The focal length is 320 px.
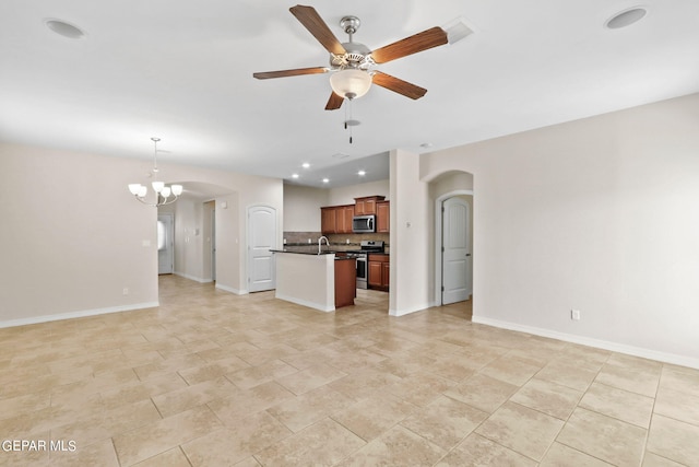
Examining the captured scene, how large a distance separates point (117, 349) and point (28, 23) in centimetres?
334

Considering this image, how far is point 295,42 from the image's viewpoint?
7.47 feet

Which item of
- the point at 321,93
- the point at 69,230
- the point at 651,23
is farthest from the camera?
the point at 69,230

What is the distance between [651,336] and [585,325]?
58cm

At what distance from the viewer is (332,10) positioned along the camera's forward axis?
76.7 inches

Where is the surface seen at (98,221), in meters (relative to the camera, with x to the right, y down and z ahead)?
(-4.30, -0.21, 5.46)

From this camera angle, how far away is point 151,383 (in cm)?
295

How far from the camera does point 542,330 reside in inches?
167

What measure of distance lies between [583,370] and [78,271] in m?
7.19

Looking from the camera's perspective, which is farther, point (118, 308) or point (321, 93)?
point (118, 308)

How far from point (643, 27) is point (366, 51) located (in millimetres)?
1905

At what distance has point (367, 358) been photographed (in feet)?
11.5

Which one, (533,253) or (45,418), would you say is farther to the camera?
(533,253)

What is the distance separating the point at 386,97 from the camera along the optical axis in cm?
321

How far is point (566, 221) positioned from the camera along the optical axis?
4027 millimetres

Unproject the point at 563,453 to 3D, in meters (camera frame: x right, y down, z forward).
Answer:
(1.35, 1.38, 2.01)

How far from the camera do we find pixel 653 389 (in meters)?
2.80

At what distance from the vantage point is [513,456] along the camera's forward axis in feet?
6.48

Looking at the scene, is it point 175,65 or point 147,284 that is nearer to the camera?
point 175,65

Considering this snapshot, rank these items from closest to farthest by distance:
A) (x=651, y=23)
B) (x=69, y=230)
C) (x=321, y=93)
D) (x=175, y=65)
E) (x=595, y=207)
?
(x=651, y=23), (x=175, y=65), (x=321, y=93), (x=595, y=207), (x=69, y=230)

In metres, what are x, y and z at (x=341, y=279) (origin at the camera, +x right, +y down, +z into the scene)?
(-0.15, 0.85, 5.91)

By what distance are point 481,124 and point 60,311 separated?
22.8 ft

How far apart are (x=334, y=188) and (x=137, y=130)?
6.22 meters
